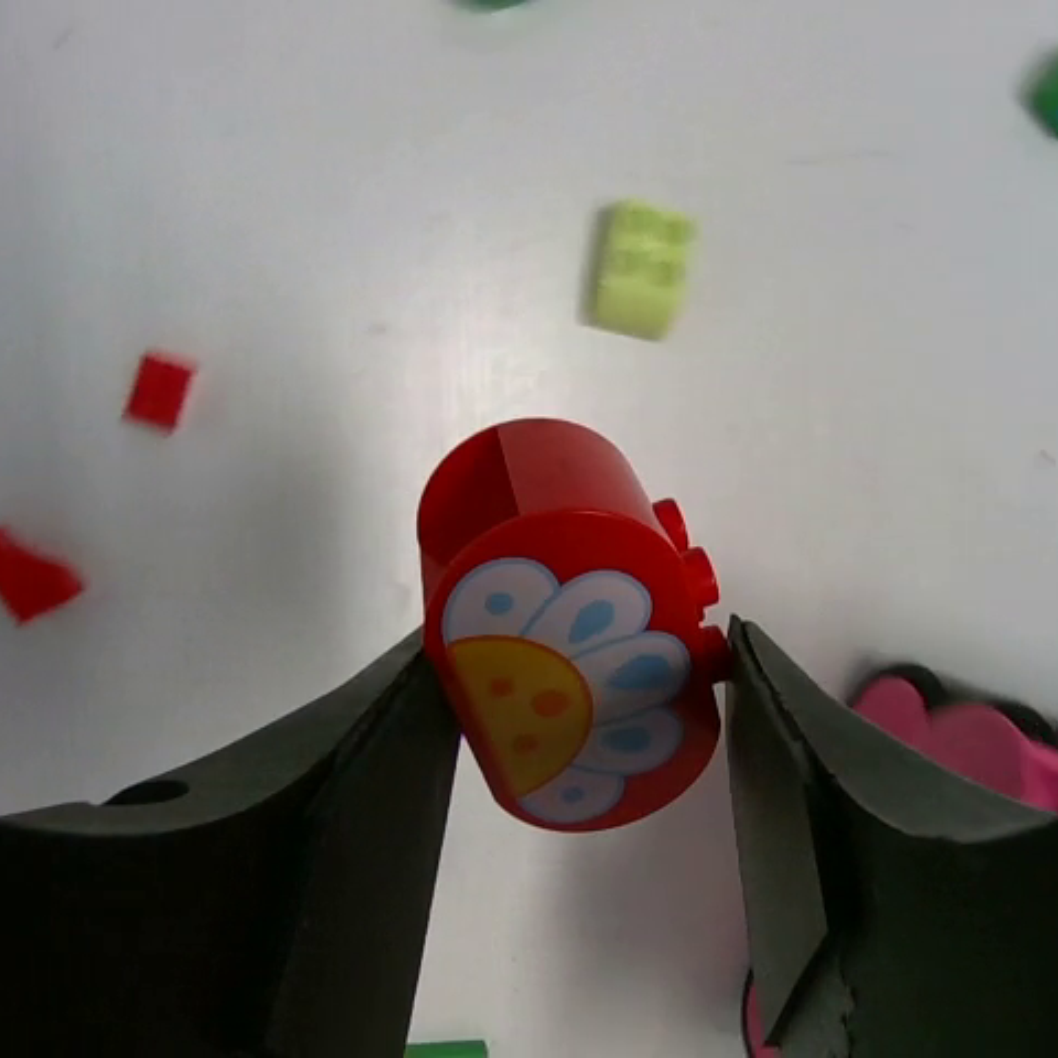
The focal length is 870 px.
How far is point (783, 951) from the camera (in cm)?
8.7
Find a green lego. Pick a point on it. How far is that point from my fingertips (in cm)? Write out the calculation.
Where the fingertips would meet: at (596, 638), depth ≈ 14.9 cm
Green lego: at (640, 287), depth ≈ 33.1 cm
Ahead = object depth − fingertip depth = 33.1 − 14.9 = 18.2 cm
Right of the fingertips ≈ 0.9 cm
Down from the fingertips ≈ -11.4 cm
Straight-line distance = √(ahead² + right² + down²) = √(18.2² + 0.9² + (-11.4)²) = 21.5 cm
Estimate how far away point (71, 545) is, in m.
0.29
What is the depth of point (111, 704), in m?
0.30
